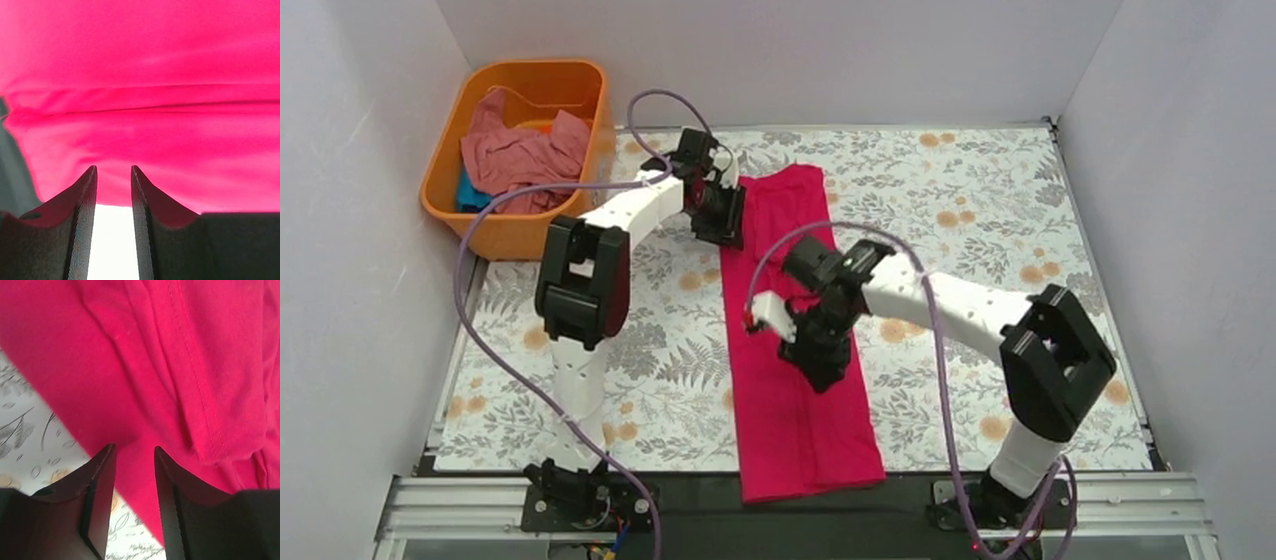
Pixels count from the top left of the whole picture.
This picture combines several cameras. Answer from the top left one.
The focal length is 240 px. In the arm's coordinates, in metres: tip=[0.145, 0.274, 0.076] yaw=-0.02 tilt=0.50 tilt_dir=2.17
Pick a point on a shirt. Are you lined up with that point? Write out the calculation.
Shirt: at (153, 63)
Going straight down, the gripper lands at: (136, 130)
Offset right in the picture ≈ 0.010 m
Offset up in the picture ≈ 0.056 m
Picture right, in the arm's axes = (cos(yaw), sin(yaw)) = (cos(-0.02), sin(-0.02)) = (1.000, -0.020)
Picture up, in the arm's axes = (-sin(yaw), cos(yaw)) = (0.020, 1.000)
Move = offset right · picture right + offset up · picture up = 0.010 · (1.000, -0.020) + 0.056 · (0.020, 1.000) = (0.011, 0.056) m
Goal = tip + move = (0.145, 0.274) + (0.011, 0.056) = (0.156, 0.330) m
Distance to move = √(0.011² + 0.056²) = 0.057 m
Lined up (within 0.02 m)? 0.057 ≥ 0.02, so no
